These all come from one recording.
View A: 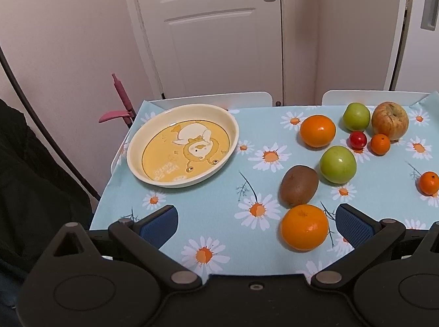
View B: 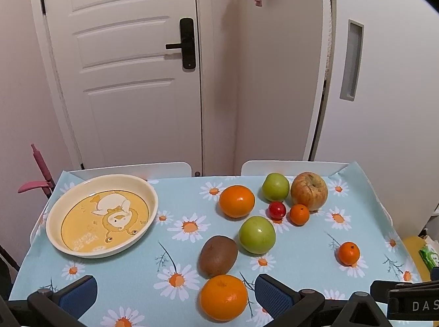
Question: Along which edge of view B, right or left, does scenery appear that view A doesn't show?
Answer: Right

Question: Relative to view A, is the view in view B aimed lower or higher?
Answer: Higher

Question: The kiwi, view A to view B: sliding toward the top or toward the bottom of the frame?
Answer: Toward the bottom

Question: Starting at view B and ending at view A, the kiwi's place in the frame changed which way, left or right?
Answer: Right

